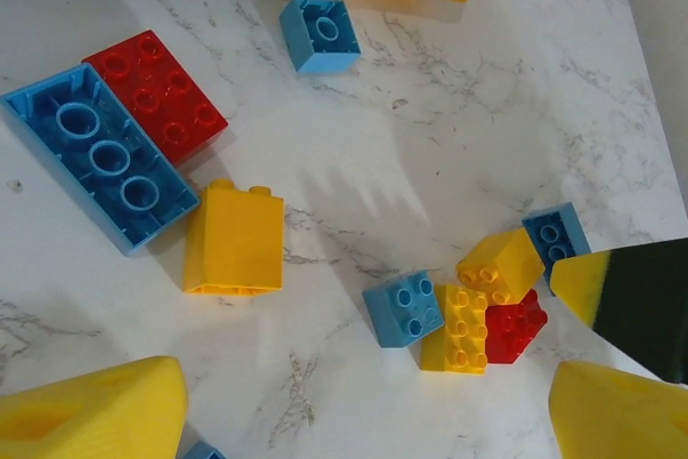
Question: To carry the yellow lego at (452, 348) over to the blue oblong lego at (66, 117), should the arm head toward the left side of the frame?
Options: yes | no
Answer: yes

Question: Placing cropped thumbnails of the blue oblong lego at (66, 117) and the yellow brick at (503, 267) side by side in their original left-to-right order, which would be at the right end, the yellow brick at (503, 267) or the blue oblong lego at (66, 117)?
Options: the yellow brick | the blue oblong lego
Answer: the yellow brick

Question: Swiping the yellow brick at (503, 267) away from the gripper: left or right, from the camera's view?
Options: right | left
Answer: right

